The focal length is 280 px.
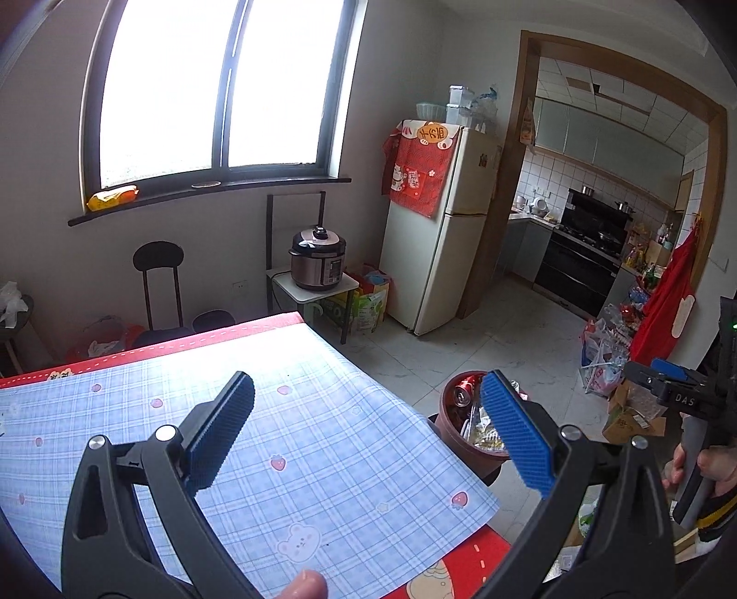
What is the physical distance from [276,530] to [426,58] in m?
2.407

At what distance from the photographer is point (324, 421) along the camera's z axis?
46.4cm

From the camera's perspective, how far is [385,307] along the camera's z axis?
195.4 centimetres

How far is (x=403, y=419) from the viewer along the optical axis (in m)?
0.455

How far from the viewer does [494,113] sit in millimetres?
1321

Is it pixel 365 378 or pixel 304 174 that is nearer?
pixel 365 378

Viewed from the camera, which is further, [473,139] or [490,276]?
[490,276]

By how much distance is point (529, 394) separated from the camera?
153.6 cm

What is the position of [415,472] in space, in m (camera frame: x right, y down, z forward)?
(0.073, 0.279, 0.383)

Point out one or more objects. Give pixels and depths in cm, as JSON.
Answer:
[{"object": "red can", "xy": [465, 390], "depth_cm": 59.4}, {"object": "plaid tablecloth", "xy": [286, 442], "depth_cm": 41.3}]

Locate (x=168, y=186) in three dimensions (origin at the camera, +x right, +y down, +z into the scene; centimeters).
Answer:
(-95.5, -51.9, 102.9)

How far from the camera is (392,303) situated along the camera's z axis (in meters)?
1.991

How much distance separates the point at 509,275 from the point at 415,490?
3296 mm

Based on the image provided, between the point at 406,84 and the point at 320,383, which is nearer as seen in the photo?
the point at 320,383

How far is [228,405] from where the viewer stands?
0.085m

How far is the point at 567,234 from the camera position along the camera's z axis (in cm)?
249.2

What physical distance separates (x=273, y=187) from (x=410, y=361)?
126.7 cm

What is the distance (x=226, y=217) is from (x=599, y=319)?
340.1cm
